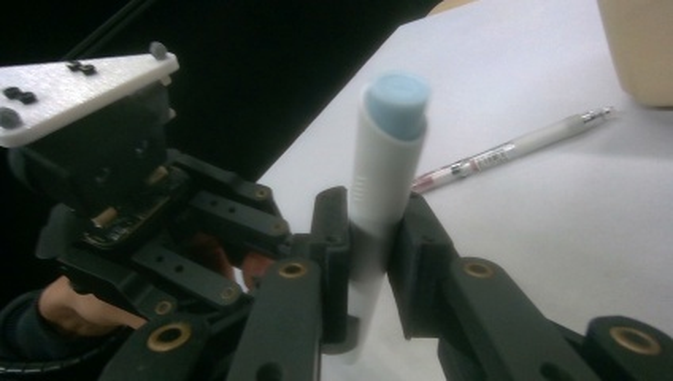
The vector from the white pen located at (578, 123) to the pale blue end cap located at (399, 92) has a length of 0.20 m.
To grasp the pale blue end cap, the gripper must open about 0.01 m.
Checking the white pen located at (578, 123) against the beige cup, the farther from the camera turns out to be the white pen.
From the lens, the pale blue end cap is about 0.06 m away.
